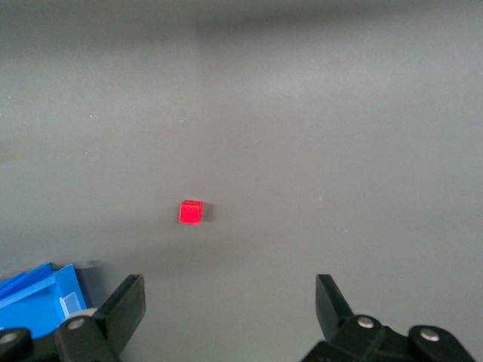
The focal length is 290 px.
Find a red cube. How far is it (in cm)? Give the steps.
Position in the image: (190, 209)
Endpoints: (190, 223), (191, 200)
Span in pixels = √((191 - 190)² + (223 - 200)²) = 23 px
Actual span ≈ 4.5 cm
Depth = focal length × actual span / span in pixels = 290 × 4.5 / 23 = 56.7 cm
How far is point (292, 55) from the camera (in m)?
0.519
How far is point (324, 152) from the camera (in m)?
0.551
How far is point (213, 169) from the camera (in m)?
0.558
